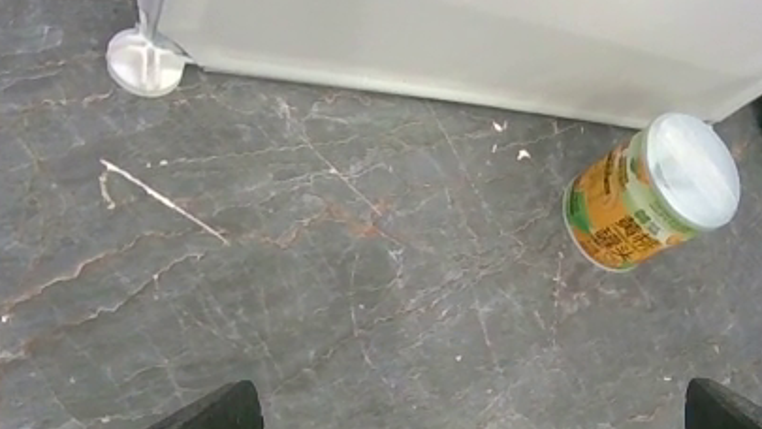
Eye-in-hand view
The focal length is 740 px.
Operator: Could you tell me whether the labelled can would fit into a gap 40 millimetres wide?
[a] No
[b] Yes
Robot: a
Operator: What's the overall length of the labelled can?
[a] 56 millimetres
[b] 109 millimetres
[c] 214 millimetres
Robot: b
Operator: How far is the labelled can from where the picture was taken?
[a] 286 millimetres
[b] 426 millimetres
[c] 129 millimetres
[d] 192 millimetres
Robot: b
